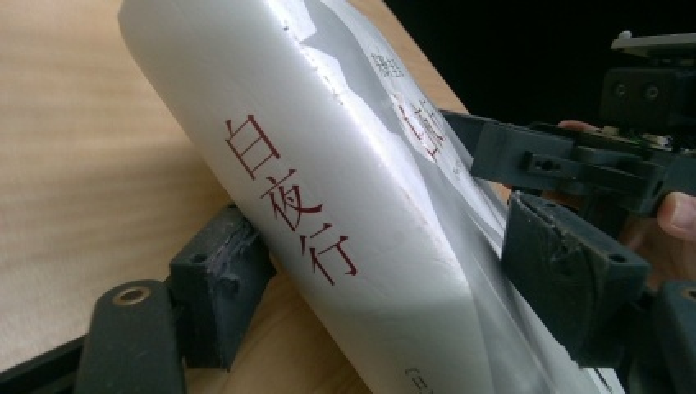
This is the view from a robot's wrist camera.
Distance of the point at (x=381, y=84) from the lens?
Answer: ~9.2 cm.
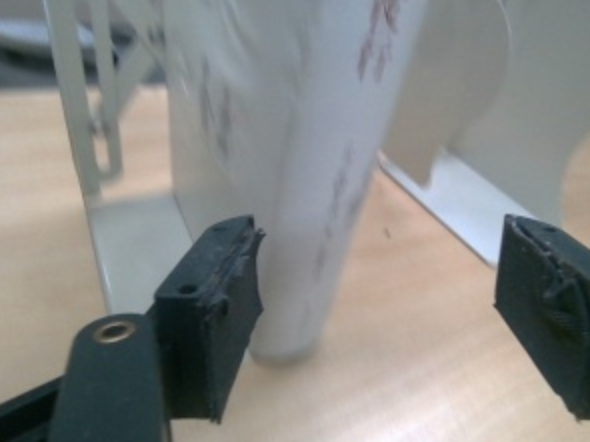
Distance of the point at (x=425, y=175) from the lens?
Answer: ~30.6 cm.
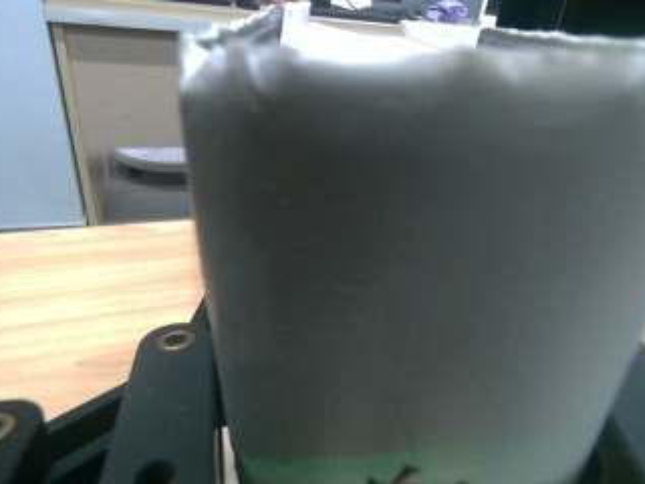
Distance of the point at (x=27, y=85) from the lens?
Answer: ~114.4 cm.
